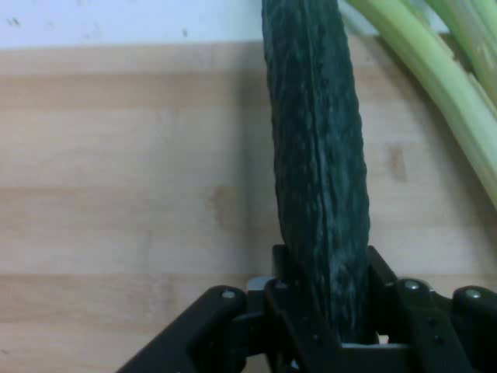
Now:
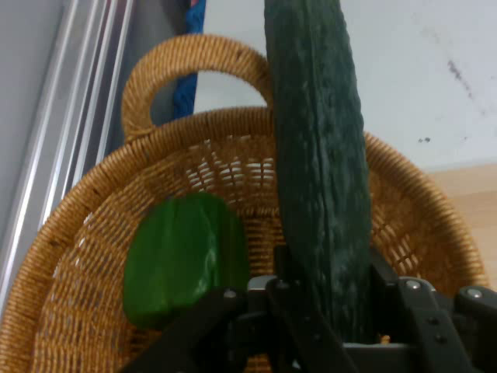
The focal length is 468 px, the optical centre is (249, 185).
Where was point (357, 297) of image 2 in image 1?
moved
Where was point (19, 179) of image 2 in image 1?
out of view
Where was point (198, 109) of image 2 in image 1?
out of view
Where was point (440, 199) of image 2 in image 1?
out of view
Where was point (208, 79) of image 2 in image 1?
out of view
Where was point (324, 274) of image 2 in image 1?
moved
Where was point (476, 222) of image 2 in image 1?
[1, 104]
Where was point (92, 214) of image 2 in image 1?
out of view
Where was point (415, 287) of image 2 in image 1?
on the gripper
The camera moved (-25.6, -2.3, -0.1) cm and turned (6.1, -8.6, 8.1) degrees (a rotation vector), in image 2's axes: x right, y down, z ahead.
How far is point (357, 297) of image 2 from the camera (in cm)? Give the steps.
In image 1: it moved, so can't triangulate
Depth by eye ≈ 14.7 cm
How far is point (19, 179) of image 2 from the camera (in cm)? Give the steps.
In image 1: out of view, so can't triangulate
Depth by eye ≈ 49.0 cm
